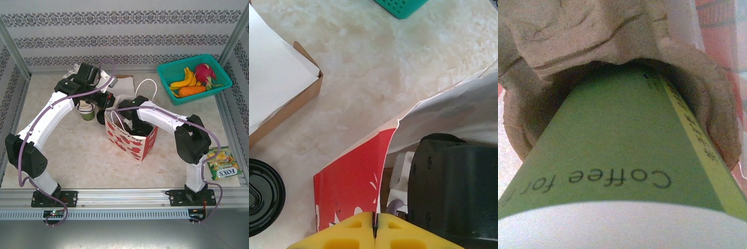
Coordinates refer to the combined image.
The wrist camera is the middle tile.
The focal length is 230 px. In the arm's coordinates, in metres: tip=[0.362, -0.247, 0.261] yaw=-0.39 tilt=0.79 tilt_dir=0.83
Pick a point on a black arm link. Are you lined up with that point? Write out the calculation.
Black arm link: pixel (484, 198)
Where the gripper would land if it went straight down: (317, 212)
Error right in the image: about 0.036 m
Error up in the image: about 0.010 m
Image right, in the arm's axes = (cos(yaw), sin(yaw)) = (cos(-0.39), sin(-0.39)) = (0.925, -0.380)
Image up, in the arm's axes = (-sin(yaw), cos(yaw)) = (0.380, 0.925)
Move = error right * image right + error up * image up = 0.036 * (0.925, -0.380) + 0.010 * (0.380, 0.925) = (0.037, -0.004) m
New position = tip + move = (0.362, -0.247) + (0.037, -0.004) = (0.399, -0.251) m
Length of the move = sqrt(0.037^2 + (-0.004)^2) = 0.037 m
Lined up (within 0.02 m)? 0.037 >= 0.02, so no
